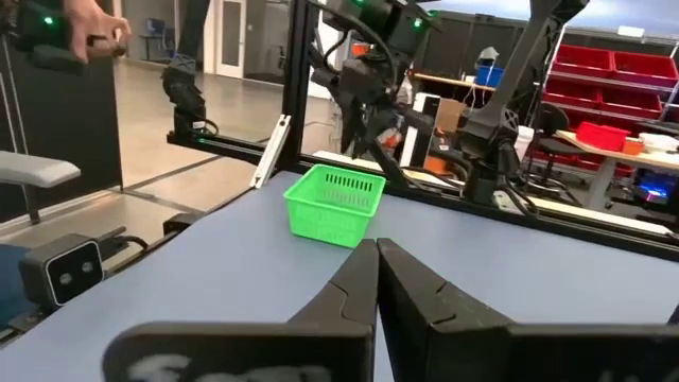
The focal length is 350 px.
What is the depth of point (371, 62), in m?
0.443
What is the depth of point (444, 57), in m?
3.366
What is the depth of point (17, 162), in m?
0.644
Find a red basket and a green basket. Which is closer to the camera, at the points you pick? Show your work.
Red basket: at (586, 62), depth ≈ 304.0 cm
Green basket: at (337, 218), depth ≈ 41.4 cm
Compare the depths: 41.4 < 304.0
Answer: green basket
